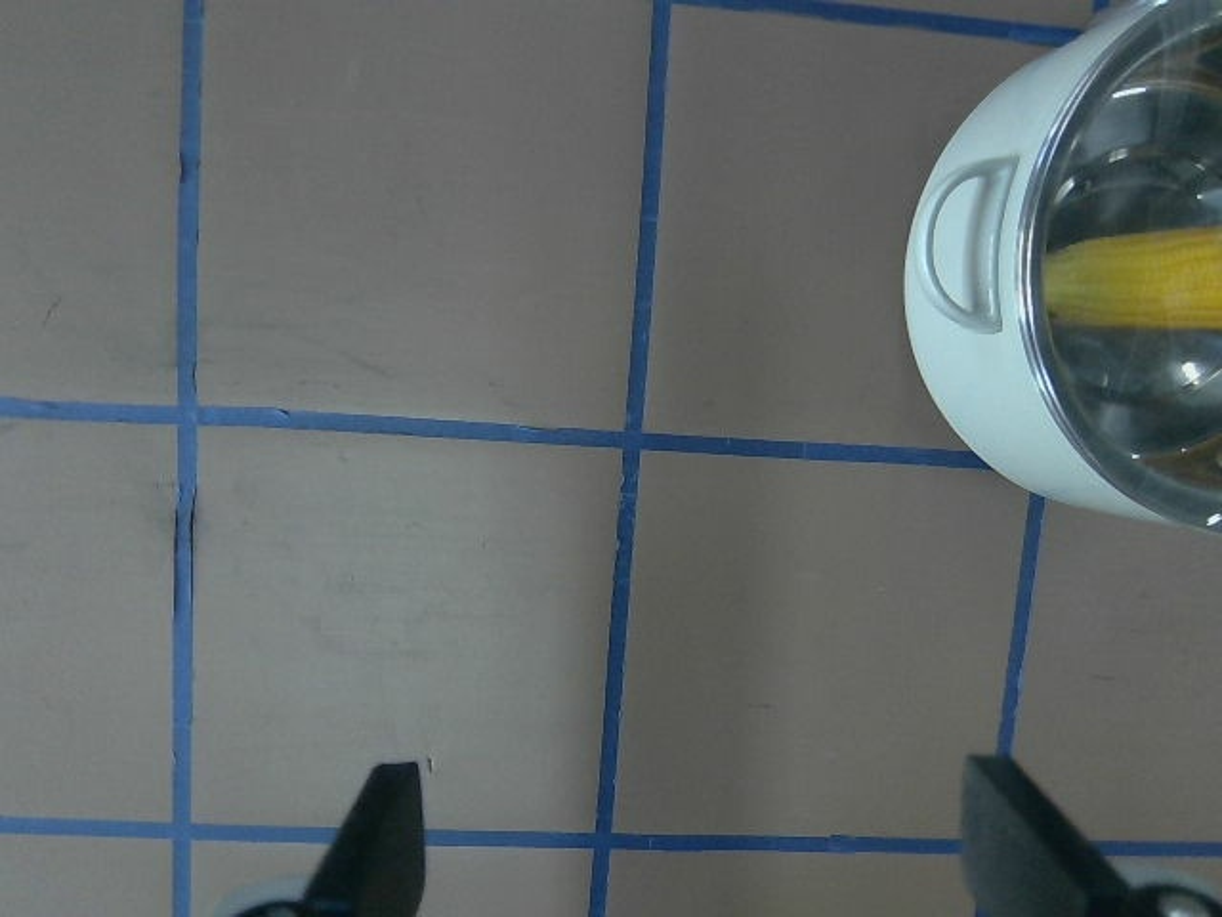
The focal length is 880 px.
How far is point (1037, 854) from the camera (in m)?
0.12
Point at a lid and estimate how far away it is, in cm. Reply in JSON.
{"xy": [1121, 243], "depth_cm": 42.3}
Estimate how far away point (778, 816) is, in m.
0.53
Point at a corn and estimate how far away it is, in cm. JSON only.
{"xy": [1142, 277], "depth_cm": 41.7}
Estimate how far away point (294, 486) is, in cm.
48.2
